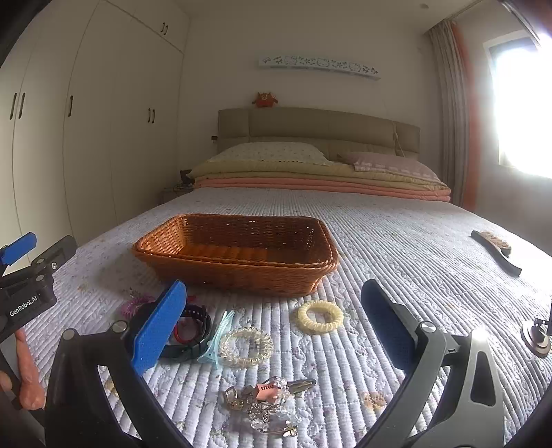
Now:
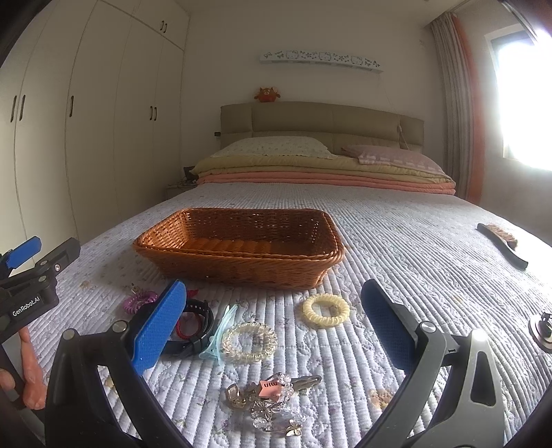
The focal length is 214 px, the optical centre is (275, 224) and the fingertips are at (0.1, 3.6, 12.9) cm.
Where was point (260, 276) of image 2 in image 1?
[256, 283]
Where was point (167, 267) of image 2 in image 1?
[165, 272]
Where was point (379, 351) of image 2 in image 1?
[371, 356]
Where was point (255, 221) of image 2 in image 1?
[252, 228]
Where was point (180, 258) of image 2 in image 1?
[178, 264]
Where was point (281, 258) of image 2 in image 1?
[277, 266]
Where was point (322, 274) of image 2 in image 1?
[317, 282]
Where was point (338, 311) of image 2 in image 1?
[332, 317]
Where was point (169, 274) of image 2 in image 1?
[167, 280]
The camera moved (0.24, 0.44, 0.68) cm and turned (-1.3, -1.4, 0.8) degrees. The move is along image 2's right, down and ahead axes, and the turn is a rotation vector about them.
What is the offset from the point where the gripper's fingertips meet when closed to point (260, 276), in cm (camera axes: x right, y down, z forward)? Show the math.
Match in image 1: (256, 283)
Lens distortion: small
Corrected for the turn = (256, 283) rotated by (1.3, 1.4, -0.8) degrees = (262, 278)
Shift in x = 262 - 260 = 2 px, too small to triangulate
Depth ≈ 25.2 cm
Right of the camera ≈ -1.8 cm
Down from the camera ≈ 6.4 cm
From the fingertips = (right, down, depth) - fingertips = (-1.8, 6.4, 25.2) - (0.1, 3.6, 12.9) = (-1.9, 2.8, 12.3) cm
Between the fingers? no
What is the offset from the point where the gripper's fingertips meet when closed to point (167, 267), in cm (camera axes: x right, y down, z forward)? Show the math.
Match in image 1: (165, 272)
Lens distortion: too large to triangulate
Depth ≈ 26.2 cm
Right of the camera ≈ -14.8 cm
Down from the camera ≈ 5.9 cm
From the fingertips = (right, down, depth) - fingertips = (-14.8, 5.9, 26.2) - (0.1, 3.6, 12.9) = (-14.9, 2.3, 13.3) cm
Between the fingers? no
